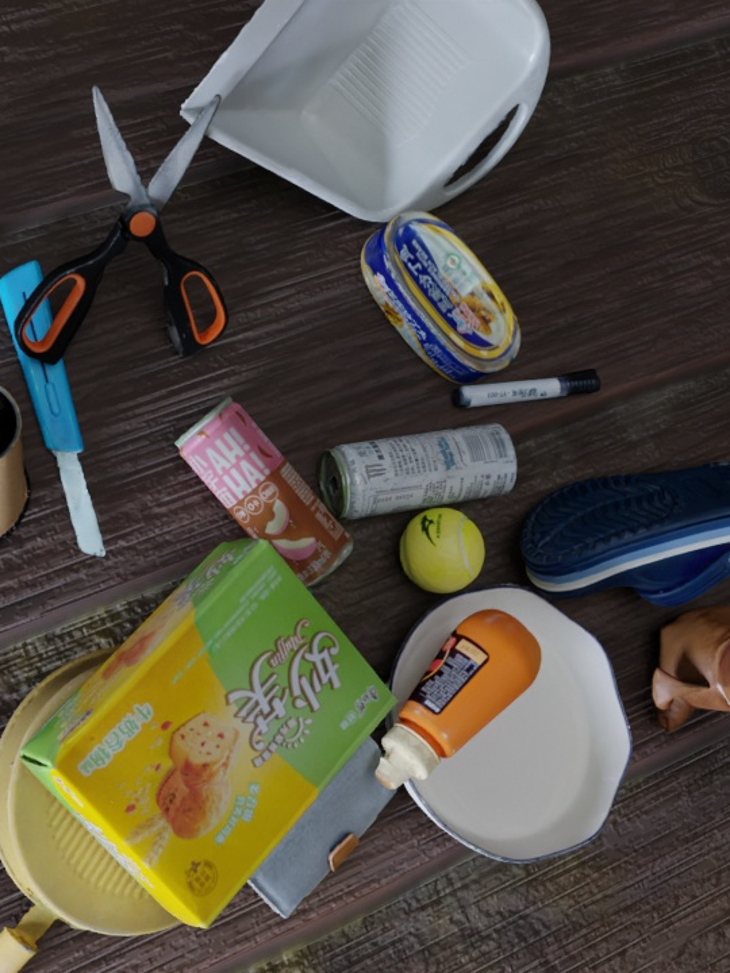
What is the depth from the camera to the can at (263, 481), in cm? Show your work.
Edge pixels: (200, 418), (332, 573)
Real size across the view ~ 15.1 cm
Apparent size = sqrt((332 - 200)**2 + (573 - 418)**2) = 204 px
Focal length ~ 1240 px
Depth = focal length * real size / apparent size = 1240 * 15.1 / 204 = 91.8 cm
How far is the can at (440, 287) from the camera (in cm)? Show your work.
Edge pixels: (385, 224), (498, 372)
Real size across the view ~ 14.8 cm
Apparent size = sqrt((498 - 385)**2 + (372 - 224)**2) = 186 px
Depth = focal length * real size / apparent size = 1240 * 14.8 / 186 = 98.7 cm
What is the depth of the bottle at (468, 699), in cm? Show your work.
Edge pixels: (525, 626), (375, 776)
Real size across the view ~ 15.0 cm
Apparent size = sqrt((525 - 375)**2 + (776 - 626)**2) = 212 px
Depth = focal length * real size / apparent size = 1240 * 15.0 / 212 = 87.7 cm
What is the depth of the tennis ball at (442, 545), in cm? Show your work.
Edge pixels: (442, 507), (442, 594)
Real size across the view ~ 6.7 cm
Apparent size = 594 - 507 = 87 px
Depth = focal length * real size / apparent size = 1240 * 6.7 / 87 = 95.5 cm
